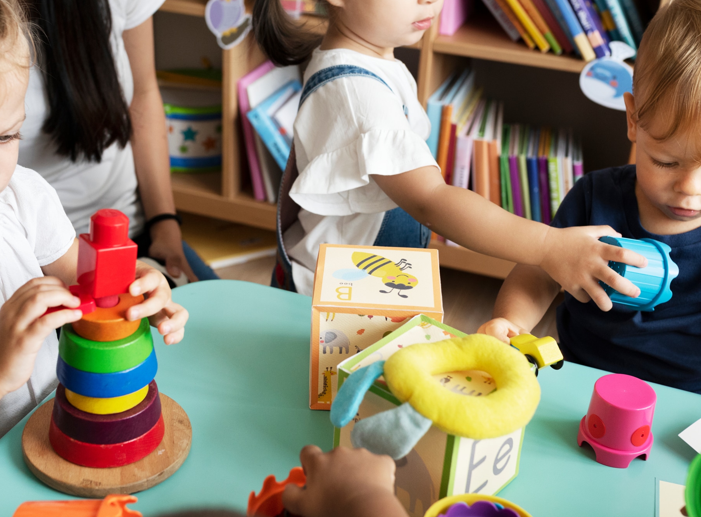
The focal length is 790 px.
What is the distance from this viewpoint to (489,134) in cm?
211

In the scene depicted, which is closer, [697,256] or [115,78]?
[697,256]

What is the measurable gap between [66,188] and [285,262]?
19.6 inches

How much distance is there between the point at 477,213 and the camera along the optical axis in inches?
41.1

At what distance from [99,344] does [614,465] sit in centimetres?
50

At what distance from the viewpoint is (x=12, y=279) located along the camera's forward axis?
0.91m

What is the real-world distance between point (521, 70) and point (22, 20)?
171 cm

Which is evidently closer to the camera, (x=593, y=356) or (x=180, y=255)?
(x=593, y=356)

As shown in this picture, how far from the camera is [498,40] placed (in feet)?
6.64

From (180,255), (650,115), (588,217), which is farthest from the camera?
(180,255)

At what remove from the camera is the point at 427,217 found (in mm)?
1113

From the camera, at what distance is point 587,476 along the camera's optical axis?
761 millimetres

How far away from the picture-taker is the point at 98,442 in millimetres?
720

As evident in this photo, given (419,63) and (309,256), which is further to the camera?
(419,63)

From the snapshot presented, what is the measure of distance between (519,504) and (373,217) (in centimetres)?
63

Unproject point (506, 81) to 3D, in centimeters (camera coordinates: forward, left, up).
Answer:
(238, -47, 54)

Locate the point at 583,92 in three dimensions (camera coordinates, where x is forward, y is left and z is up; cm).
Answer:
(225, -67, 48)

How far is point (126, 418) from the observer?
2.37 ft

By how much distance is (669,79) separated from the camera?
36.5 inches

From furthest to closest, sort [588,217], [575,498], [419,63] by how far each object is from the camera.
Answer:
[419,63], [588,217], [575,498]

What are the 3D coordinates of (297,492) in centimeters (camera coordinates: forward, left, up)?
(60, 4, -18)

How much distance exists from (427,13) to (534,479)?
2.37 feet

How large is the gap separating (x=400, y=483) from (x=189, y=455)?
0.68 feet
